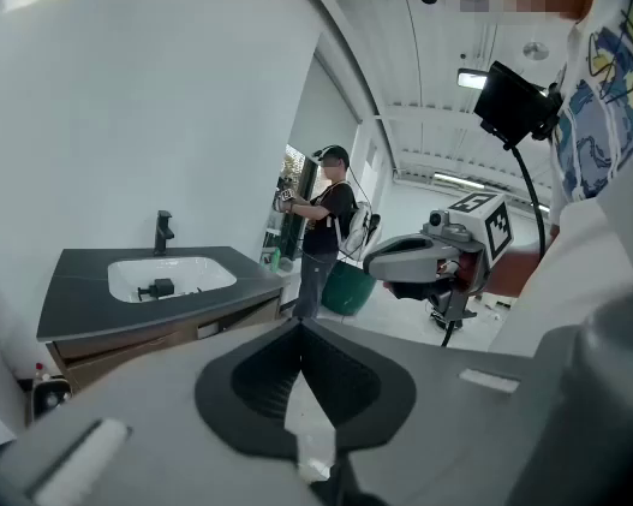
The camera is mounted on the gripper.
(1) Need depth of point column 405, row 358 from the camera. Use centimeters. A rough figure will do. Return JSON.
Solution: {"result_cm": 7}
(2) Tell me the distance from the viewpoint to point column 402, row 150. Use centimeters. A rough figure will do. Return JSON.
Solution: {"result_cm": 358}
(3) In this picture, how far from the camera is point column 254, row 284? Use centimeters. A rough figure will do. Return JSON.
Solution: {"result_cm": 68}
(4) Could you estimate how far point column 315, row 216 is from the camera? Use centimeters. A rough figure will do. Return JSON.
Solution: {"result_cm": 108}
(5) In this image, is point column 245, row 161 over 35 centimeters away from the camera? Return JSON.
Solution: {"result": true}
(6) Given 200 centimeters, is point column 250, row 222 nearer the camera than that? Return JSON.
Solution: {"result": true}
